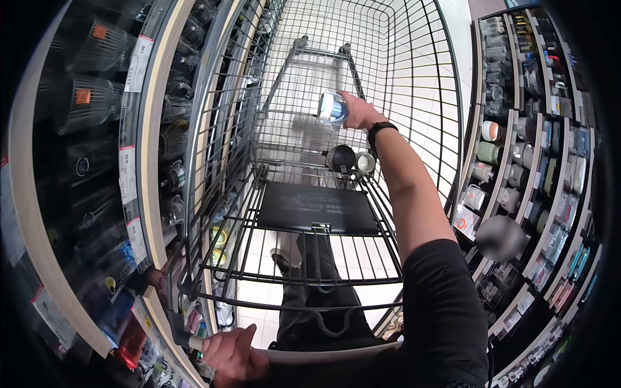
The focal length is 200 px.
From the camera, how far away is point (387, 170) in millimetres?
340

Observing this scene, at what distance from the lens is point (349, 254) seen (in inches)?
59.66

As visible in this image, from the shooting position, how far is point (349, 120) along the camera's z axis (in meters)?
0.484

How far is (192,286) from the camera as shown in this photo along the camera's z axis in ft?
0.811

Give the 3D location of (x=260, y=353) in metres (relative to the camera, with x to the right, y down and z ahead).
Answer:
(-0.063, 0.245, 0.227)

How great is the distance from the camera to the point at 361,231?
40.5 cm

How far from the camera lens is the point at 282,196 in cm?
47.1

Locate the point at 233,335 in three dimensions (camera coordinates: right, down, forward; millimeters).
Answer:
(-104, 214, 232)

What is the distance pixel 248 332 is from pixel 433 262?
27.8cm

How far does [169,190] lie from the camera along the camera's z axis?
456 millimetres

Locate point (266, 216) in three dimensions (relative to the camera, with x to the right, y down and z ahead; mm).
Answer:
(-73, 47, 406)

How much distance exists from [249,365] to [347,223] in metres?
0.336

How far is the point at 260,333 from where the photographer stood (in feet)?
6.065

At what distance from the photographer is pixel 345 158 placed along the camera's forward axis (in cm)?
63.1
